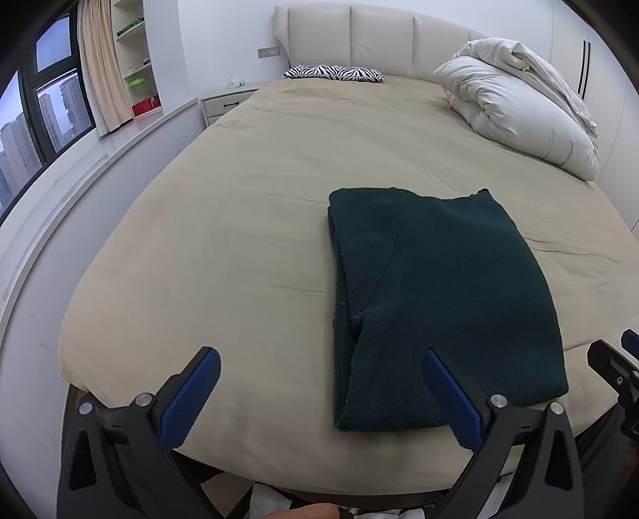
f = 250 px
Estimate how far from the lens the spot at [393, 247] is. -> 0.216 meters
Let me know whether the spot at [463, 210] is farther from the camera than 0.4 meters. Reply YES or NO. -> NO
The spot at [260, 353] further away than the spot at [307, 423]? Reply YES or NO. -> YES
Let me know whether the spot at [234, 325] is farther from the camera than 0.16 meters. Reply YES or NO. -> YES
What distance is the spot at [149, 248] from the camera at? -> 0.260 meters
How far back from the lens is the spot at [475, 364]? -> 0.150 meters
